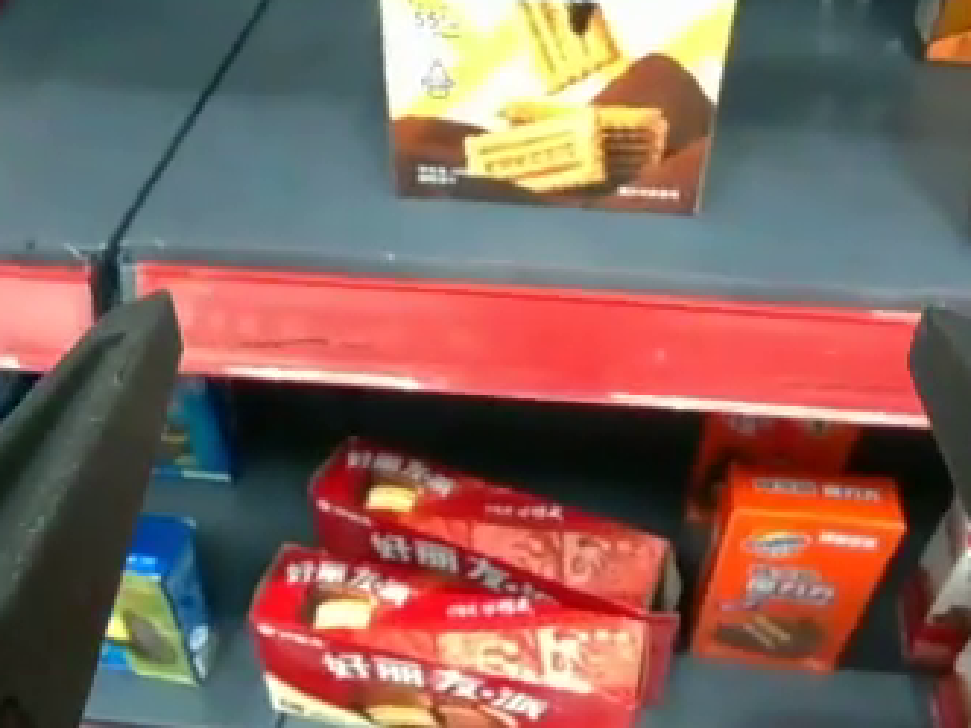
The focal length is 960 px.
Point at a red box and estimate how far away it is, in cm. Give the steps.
Pixel: (498, 679)
Opposite edges: (254, 623), (637, 707)
Size in pixels = √((637 - 254)² + (707 - 623)²) = 392 px
True size ≈ 23.8 cm
Depth = focal length · true size / size in pixels = 960 · 23.8 / 392 = 58.3 cm
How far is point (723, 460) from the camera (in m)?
0.689
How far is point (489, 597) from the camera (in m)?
0.593
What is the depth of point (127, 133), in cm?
41.4
